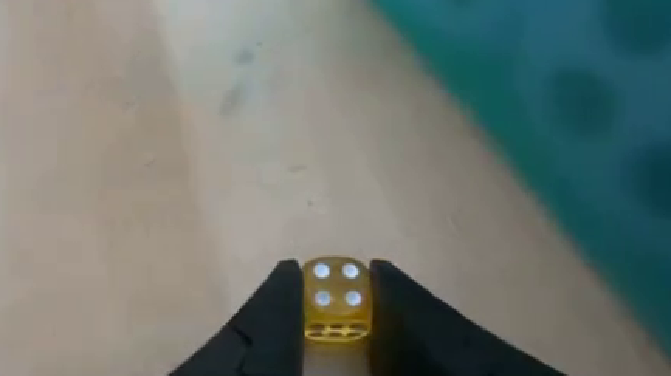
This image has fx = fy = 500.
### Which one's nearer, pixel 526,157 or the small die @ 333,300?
the small die @ 333,300

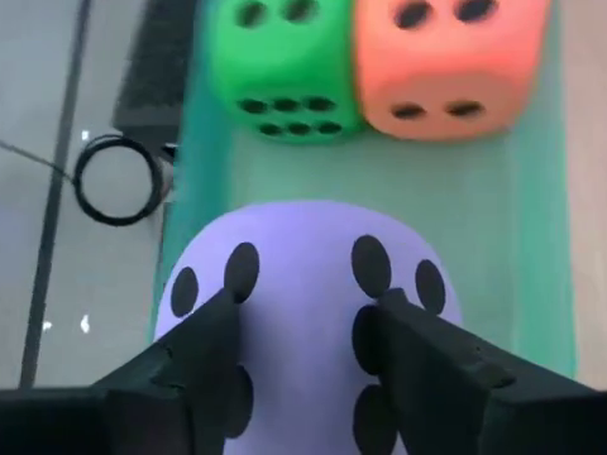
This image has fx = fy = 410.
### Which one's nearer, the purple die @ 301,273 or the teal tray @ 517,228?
the purple die

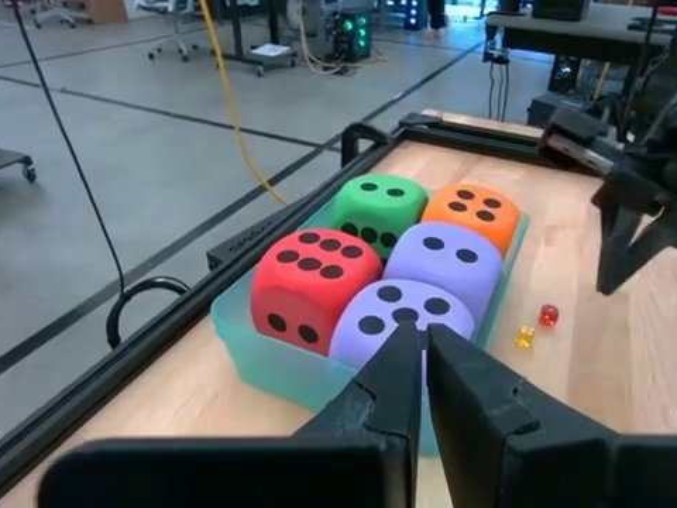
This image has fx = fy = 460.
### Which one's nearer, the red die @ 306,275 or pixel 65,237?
the red die @ 306,275

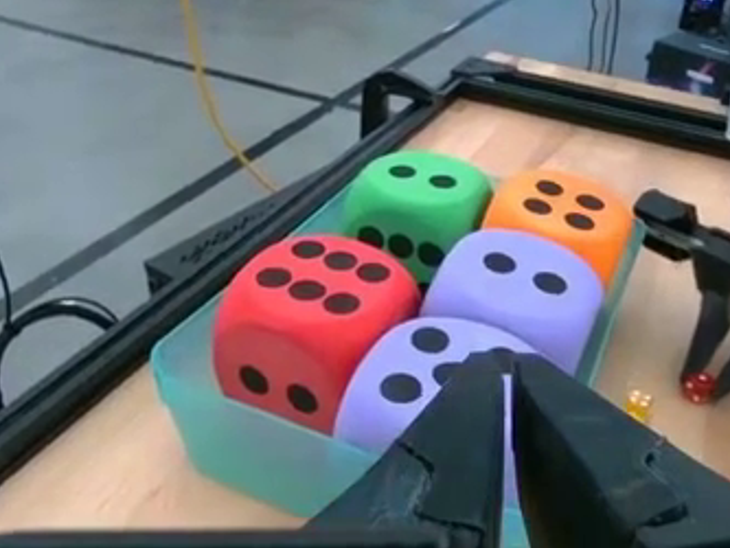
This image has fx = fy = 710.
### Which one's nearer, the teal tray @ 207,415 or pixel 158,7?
the teal tray @ 207,415

